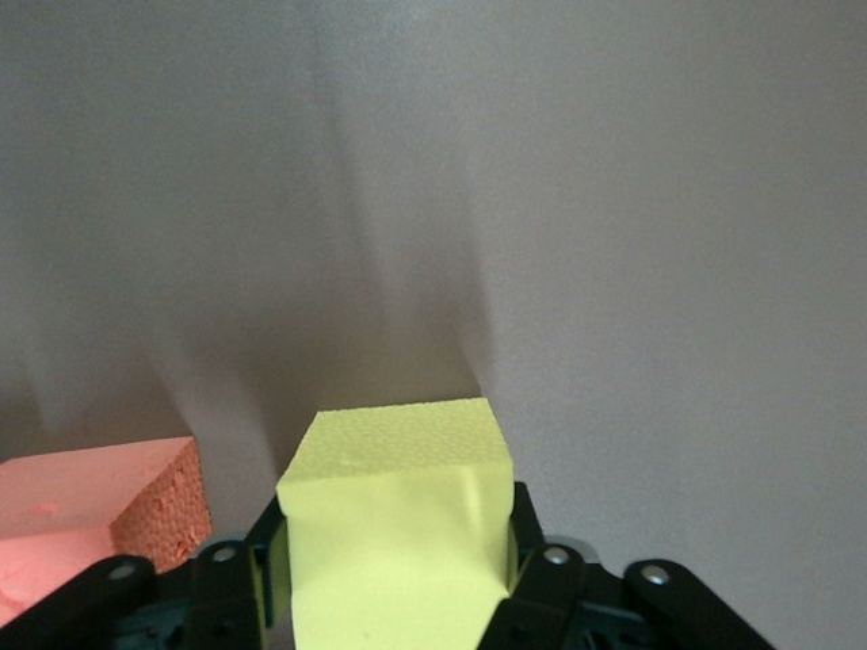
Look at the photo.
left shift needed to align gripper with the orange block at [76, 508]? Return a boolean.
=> true
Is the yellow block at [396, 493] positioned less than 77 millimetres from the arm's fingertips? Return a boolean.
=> true
